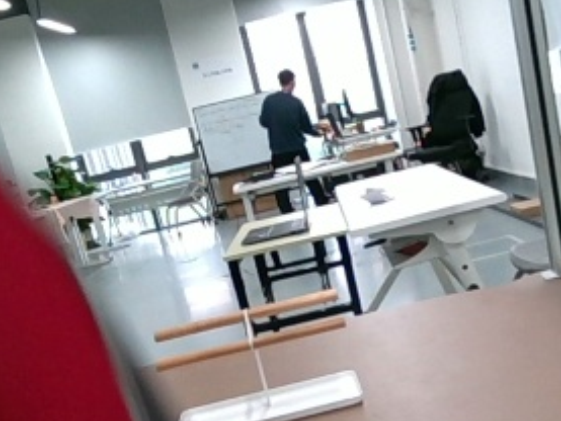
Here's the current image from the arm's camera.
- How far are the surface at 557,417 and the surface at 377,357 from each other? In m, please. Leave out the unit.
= 0.361
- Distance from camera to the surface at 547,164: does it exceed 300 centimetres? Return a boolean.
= false
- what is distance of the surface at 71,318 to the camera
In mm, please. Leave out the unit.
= 159
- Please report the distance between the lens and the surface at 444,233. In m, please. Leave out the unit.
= 2.493
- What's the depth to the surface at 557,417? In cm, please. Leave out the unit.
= 76.4
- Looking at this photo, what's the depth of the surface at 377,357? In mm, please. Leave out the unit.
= 1094
